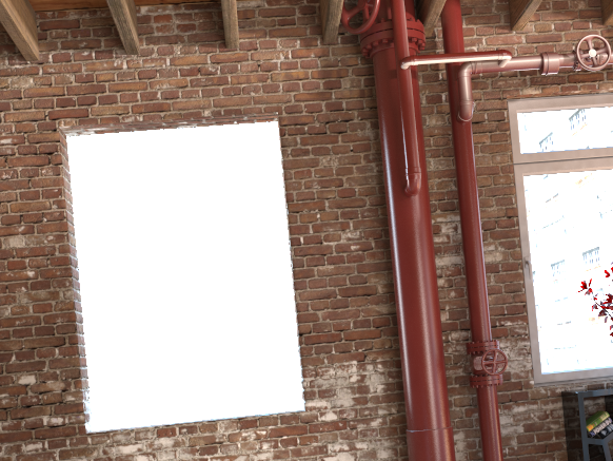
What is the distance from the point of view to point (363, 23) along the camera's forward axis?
5473mm

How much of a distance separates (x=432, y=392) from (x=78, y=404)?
6.79ft

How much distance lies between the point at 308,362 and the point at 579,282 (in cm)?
179

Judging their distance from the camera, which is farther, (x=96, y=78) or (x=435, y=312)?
(x=96, y=78)

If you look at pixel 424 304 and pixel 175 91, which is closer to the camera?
pixel 424 304

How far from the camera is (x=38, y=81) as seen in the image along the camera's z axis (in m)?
5.71

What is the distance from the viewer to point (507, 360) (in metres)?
5.15

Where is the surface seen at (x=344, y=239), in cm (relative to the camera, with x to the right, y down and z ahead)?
(23, 6, 565)

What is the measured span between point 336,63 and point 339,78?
0.09 metres

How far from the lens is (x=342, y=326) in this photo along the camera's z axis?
5.57m

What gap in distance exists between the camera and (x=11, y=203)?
18.4 feet

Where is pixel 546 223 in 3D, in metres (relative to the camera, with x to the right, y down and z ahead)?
(1.51, -0.05, 5.82)

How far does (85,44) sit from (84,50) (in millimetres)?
32

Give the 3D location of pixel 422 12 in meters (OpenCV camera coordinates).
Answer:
(0.69, -1.28, 5.68)

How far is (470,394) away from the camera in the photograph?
555 centimetres

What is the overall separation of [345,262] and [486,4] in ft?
5.96

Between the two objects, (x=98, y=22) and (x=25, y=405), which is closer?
(x=25, y=405)

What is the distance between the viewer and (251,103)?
5.75 meters

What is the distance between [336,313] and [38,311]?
1.75m

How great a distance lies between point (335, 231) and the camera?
5661 mm

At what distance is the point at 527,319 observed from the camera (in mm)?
5633
